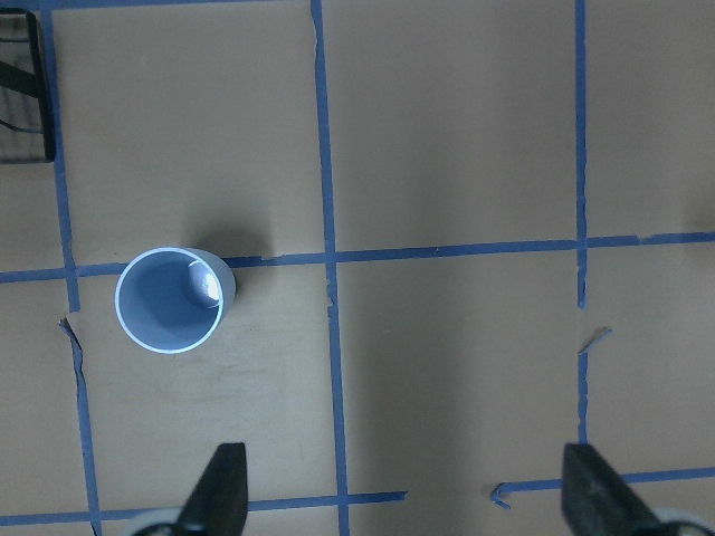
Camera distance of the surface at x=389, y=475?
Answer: Approximately 507 millimetres.
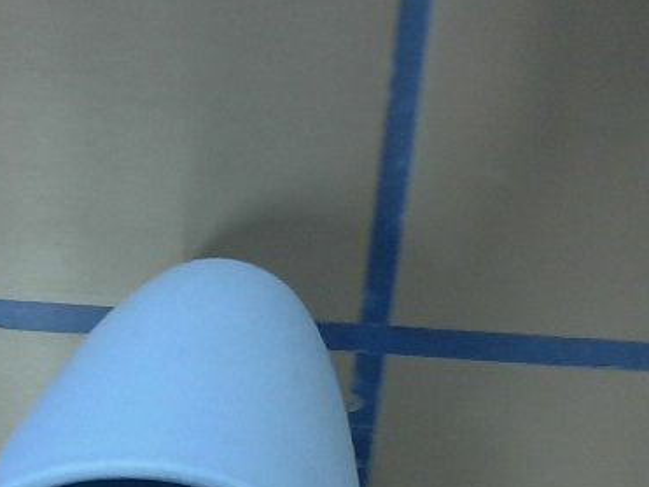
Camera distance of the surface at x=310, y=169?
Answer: Approximately 265 millimetres.
